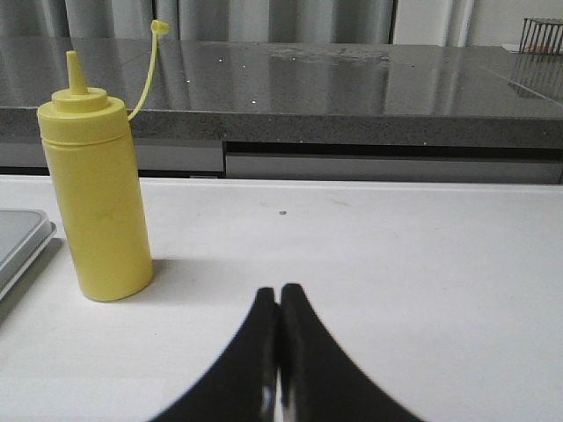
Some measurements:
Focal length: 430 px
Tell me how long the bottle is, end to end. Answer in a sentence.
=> The estimate for the length of the bottle is 198 mm.
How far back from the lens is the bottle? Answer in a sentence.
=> The camera sees the bottle at a depth of 305 mm.
